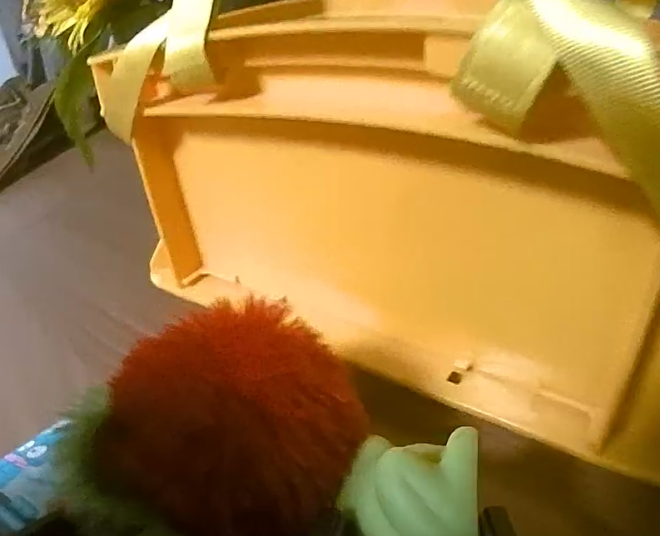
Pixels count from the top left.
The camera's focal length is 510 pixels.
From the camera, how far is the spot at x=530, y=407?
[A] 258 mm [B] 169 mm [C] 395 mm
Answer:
B
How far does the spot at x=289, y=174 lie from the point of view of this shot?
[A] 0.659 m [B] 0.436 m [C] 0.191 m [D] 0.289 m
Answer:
C
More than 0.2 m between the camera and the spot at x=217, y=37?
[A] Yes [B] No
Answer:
B
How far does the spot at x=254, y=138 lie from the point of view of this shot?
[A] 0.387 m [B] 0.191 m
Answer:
B
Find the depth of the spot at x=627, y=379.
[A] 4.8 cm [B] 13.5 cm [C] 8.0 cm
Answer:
B
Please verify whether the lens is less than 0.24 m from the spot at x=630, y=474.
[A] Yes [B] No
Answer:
A
